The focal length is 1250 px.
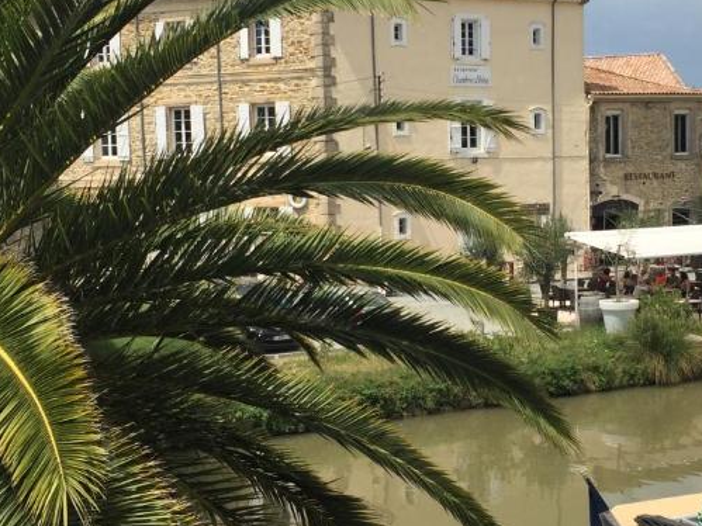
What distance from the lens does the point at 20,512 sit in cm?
421

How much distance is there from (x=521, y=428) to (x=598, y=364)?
267 cm

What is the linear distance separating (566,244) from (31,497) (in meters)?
23.1

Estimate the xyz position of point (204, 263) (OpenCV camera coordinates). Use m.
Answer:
(-0.64, 0.00, 5.59)

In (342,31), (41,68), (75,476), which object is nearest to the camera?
(75,476)

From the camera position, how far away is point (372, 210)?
31818 millimetres

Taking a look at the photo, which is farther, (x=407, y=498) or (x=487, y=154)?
(x=487, y=154)

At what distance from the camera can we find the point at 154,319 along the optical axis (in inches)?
221

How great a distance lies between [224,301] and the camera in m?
5.81

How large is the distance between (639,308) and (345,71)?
11.2m

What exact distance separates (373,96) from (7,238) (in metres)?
26.7

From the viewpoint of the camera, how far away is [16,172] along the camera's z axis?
5.20 meters

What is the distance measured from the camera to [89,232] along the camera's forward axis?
530 centimetres

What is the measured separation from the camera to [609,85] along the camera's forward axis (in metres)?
37.1

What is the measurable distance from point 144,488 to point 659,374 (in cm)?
1925

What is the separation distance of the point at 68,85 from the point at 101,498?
217 cm

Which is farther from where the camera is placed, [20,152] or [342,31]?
[342,31]

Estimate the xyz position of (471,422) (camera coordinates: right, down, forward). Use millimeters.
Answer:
(1982, 2614, 20390)

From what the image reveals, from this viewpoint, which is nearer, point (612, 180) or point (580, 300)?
point (580, 300)

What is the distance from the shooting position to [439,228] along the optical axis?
107 feet

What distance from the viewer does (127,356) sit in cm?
553

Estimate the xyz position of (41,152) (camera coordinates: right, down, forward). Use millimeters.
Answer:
(-1235, -441, 5106)

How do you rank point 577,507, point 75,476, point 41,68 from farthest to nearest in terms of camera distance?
point 577,507
point 41,68
point 75,476
